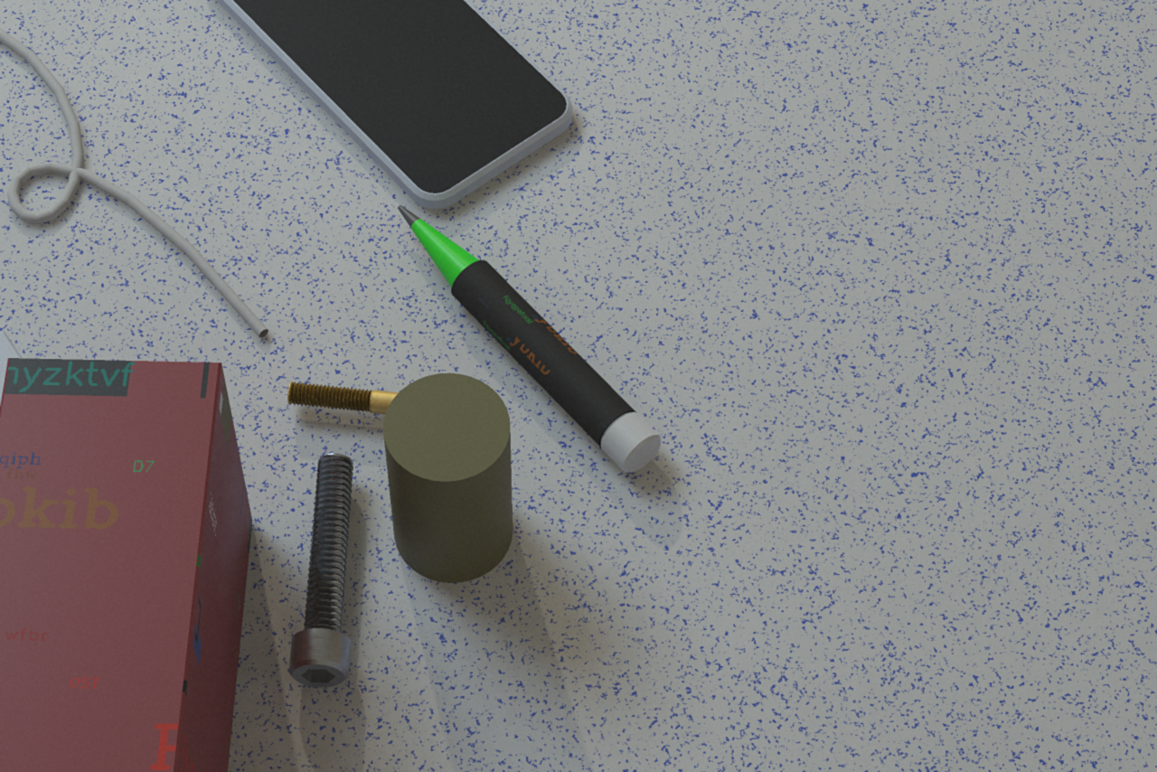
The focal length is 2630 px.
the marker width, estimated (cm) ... 1.6
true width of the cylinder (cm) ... 3.8
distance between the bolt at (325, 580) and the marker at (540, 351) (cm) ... 10.9
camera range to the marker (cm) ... 87.2
